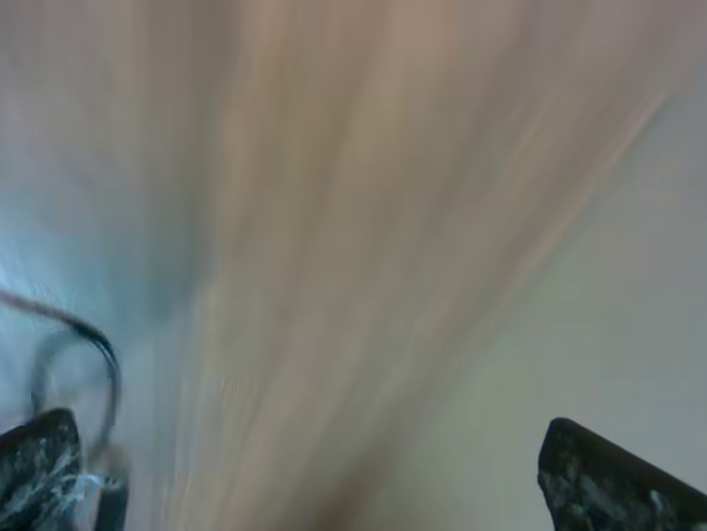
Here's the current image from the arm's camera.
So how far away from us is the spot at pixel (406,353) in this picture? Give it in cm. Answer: 42.0 centimetres.
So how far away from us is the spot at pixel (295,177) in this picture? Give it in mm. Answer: 184 millimetres.
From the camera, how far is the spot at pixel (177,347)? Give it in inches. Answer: 8.3 inches.
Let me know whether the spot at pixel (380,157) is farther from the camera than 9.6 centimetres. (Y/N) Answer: Y.
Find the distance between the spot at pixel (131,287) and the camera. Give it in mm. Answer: 168 millimetres.
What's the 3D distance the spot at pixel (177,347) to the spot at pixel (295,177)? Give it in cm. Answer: 9.5 centimetres.
